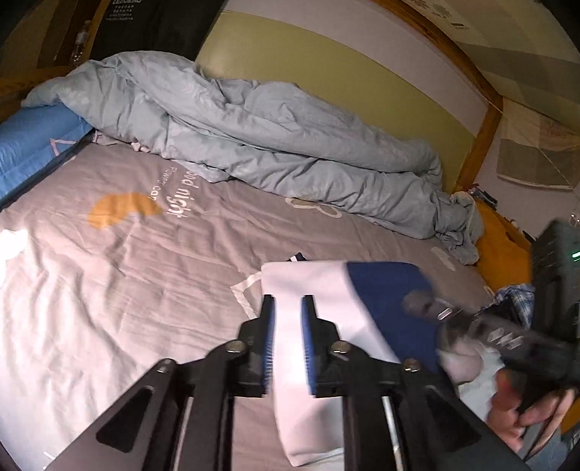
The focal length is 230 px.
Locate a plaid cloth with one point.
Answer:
[515,297]

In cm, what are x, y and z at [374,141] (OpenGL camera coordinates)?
(24.9, 27.9, -61.7)

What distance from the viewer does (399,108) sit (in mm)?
857

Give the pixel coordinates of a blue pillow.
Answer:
(24, 138)

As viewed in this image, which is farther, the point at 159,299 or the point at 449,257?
the point at 449,257

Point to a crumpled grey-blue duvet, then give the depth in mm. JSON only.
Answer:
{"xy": [270, 138], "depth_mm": 509}

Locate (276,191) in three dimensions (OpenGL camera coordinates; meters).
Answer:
(-0.033, 0.109, -0.567)

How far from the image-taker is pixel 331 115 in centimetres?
58.4

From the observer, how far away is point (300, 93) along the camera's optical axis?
54.3 cm

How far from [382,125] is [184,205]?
894mm

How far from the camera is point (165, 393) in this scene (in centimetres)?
5.0

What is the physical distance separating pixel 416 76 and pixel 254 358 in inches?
47.69

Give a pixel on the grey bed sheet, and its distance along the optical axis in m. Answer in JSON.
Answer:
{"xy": [138, 251], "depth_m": 0.258}

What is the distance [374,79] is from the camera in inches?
30.60

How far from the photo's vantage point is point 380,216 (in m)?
0.645

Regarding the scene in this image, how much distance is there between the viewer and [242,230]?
40.1 cm

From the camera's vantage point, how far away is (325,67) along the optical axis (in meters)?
0.738

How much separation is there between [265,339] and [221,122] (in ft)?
1.686

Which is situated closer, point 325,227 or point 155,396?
point 155,396

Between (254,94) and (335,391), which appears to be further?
(254,94)

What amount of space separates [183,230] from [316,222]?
0.292 metres
